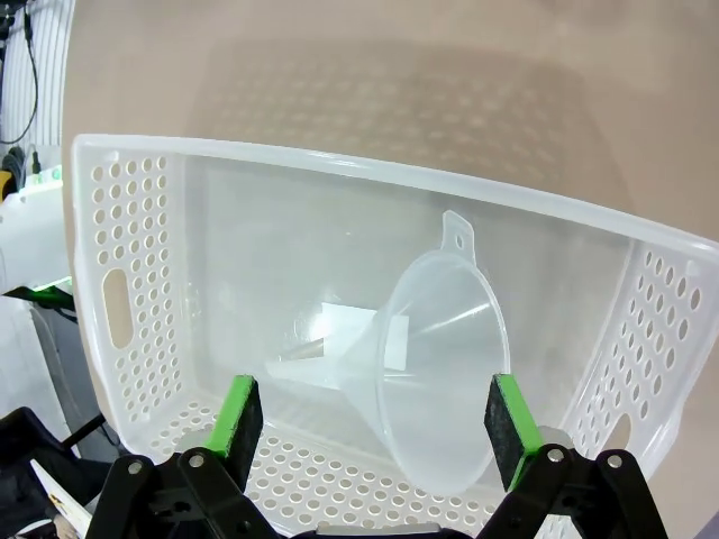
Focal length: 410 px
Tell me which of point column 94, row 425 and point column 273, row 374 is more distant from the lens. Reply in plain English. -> Point column 94, row 425 is the farther one.
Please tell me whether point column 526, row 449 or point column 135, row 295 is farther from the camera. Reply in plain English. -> The more distant is point column 135, row 295.
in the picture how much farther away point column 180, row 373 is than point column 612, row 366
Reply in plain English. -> It's 11.2 centimeters farther away.
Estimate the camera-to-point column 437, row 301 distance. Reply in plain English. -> About 21.0 centimeters.
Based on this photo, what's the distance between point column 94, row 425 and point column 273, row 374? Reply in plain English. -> That's roughly 225.4 centimeters.
